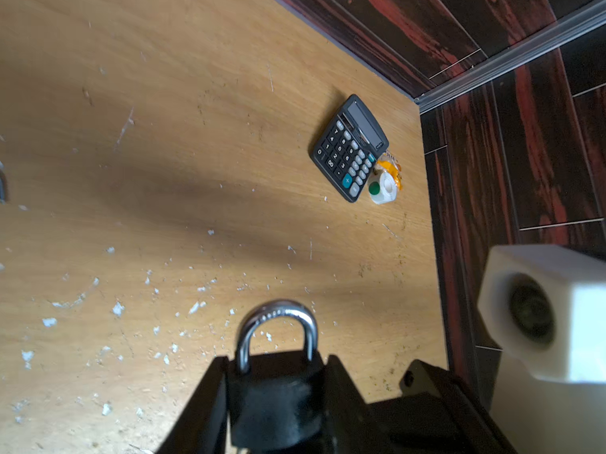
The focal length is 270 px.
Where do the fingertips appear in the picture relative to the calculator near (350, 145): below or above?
In the picture, the fingertips are below the calculator near (350, 145).
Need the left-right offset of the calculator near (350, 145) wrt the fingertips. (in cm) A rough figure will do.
14 centimeters right, approximately.
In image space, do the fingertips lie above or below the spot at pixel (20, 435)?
In the image, the fingertips are above the spot at pixel (20, 435).
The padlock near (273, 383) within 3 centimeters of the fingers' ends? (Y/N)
Y.
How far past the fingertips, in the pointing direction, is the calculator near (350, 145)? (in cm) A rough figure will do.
I'd say 41 centimeters.
